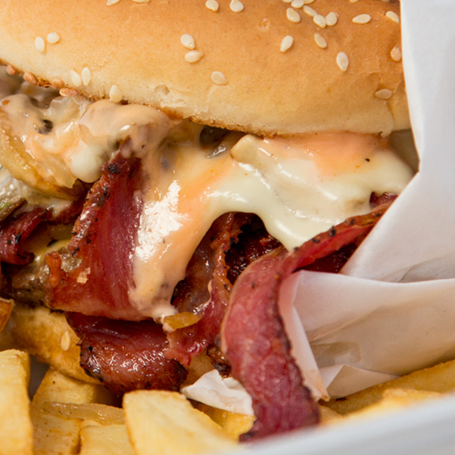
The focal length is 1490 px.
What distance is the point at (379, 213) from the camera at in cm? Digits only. 30.8
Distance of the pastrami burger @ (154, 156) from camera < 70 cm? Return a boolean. True
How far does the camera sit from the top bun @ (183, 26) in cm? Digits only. 31.7
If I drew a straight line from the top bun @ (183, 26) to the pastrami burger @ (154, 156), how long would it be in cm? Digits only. 2.9
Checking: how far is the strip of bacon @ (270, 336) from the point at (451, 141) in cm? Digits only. 5.6
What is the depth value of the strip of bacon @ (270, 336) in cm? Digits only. 29.3
